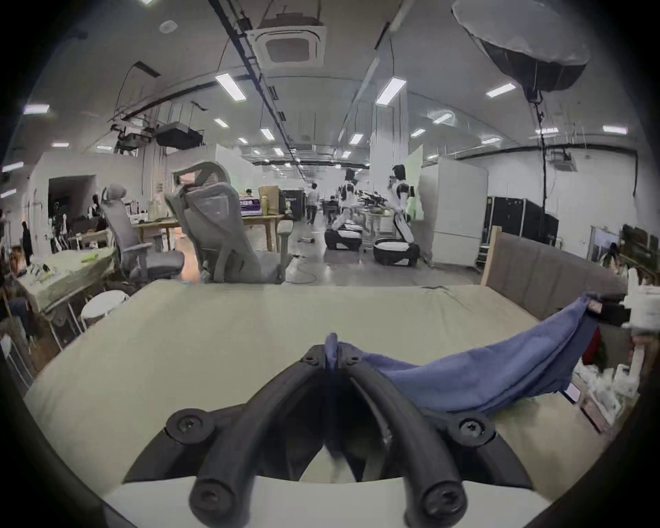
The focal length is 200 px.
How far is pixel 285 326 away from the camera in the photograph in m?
0.603

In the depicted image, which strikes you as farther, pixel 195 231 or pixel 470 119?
pixel 470 119

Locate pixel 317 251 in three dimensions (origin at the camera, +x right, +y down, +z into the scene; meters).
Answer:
(-0.247, -0.223, 3.489)

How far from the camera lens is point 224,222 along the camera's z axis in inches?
28.67

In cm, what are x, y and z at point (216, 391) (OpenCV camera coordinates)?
(-25.1, 27.8, 32.3)

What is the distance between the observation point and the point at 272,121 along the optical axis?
5.497m

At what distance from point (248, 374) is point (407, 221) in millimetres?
2987

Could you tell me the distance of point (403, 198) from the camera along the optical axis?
8.415ft

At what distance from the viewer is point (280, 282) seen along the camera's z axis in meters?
1.156

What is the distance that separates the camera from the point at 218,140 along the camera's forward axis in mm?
5490

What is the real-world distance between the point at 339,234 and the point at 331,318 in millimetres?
2967

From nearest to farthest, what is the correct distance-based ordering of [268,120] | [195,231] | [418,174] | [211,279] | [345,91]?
[195,231] → [211,279] → [418,174] → [345,91] → [268,120]

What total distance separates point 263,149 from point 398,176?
647.3cm

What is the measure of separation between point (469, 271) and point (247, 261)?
337.2 cm

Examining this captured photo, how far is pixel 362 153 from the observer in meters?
6.898

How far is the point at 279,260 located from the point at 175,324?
0.768 meters

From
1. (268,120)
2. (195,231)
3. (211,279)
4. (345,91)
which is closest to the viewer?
(195,231)

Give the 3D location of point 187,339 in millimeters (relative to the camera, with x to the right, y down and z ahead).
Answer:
(-433, 227, 459)

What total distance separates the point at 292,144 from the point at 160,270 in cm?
783.6

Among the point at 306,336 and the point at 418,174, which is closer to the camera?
the point at 306,336

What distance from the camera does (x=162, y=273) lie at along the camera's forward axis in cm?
107.2

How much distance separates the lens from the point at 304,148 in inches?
282.18

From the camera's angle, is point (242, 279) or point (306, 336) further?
point (242, 279)
